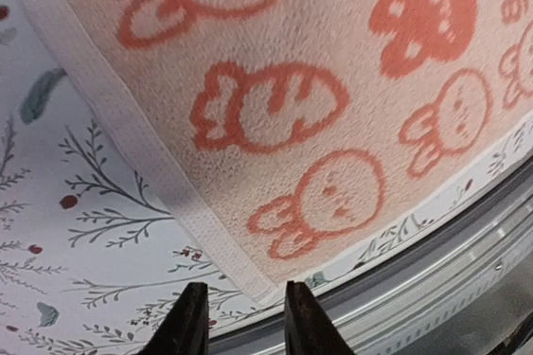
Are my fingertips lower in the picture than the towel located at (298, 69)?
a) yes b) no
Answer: a) yes
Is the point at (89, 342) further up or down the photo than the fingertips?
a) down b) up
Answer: a) down
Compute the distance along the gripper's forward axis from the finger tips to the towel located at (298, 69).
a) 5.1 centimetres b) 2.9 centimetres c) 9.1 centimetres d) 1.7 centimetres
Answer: a) 5.1 centimetres
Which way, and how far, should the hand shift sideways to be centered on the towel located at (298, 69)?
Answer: right 1.9 centimetres
